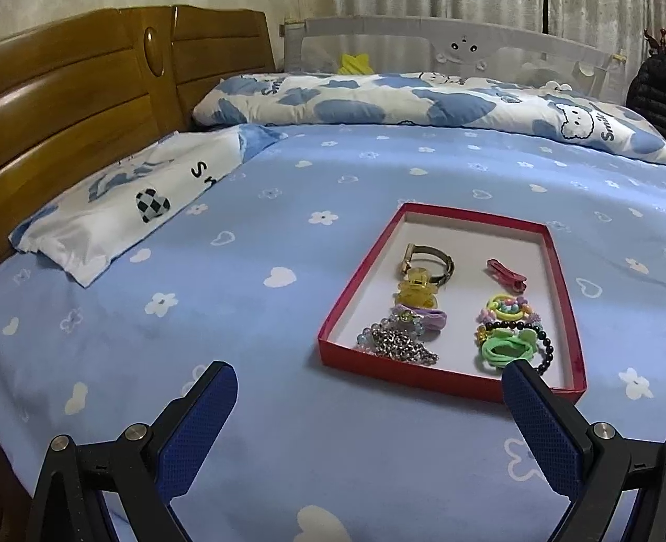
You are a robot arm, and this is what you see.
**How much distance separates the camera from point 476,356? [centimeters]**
Maybe 24.7 centimeters.

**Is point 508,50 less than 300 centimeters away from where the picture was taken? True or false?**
True

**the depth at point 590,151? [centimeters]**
78.7 centimeters from the camera.

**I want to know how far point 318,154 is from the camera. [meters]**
Roughly 0.725 meters from the viewpoint.

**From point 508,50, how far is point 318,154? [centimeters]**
That's roughly 131.5 centimeters.

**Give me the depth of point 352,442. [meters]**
Close to 0.197 meters.

